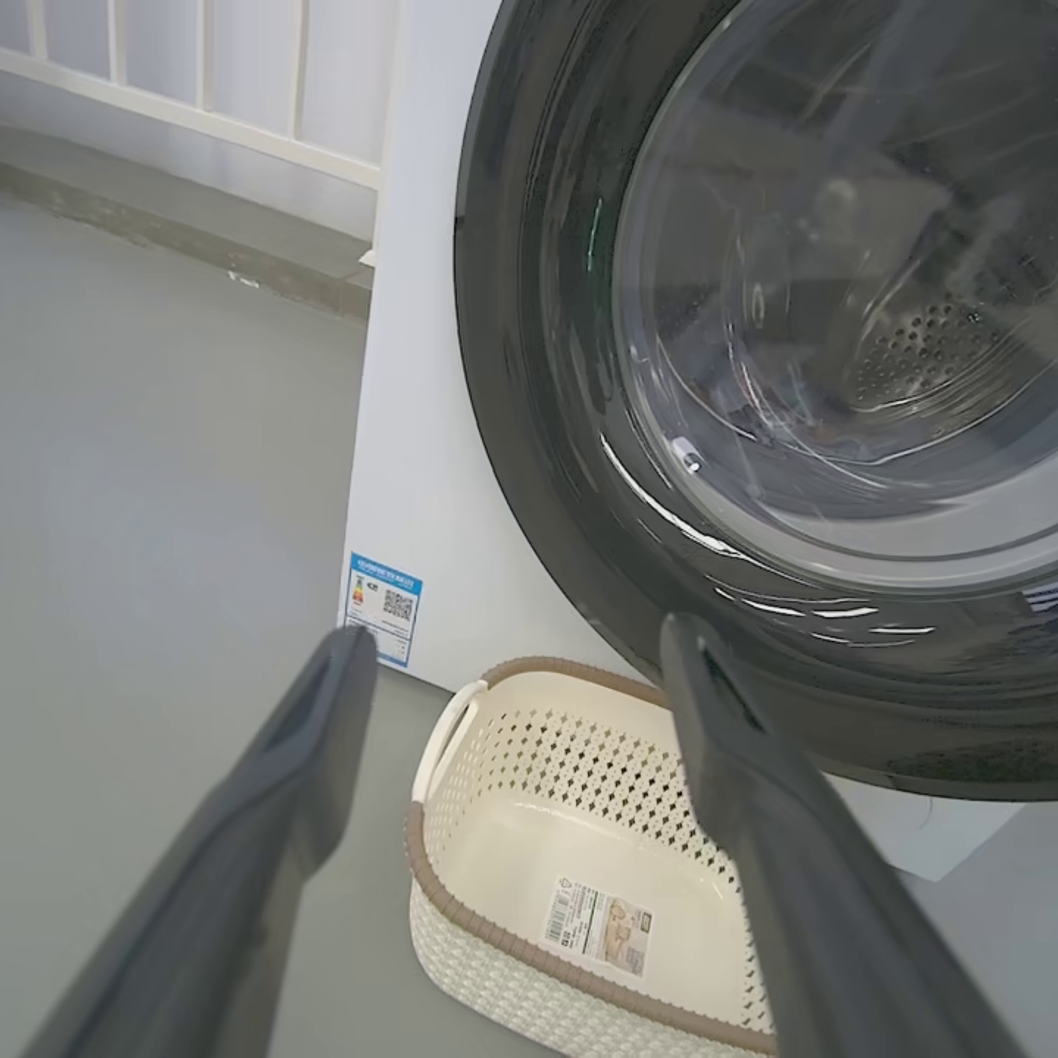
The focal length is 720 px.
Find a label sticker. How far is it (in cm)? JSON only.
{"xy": [595, 923], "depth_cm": 51.9}
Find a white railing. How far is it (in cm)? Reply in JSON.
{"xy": [28, 63], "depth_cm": 118.9}
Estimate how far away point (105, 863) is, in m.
0.477
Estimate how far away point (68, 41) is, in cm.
116.9
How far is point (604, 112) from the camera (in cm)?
36.9
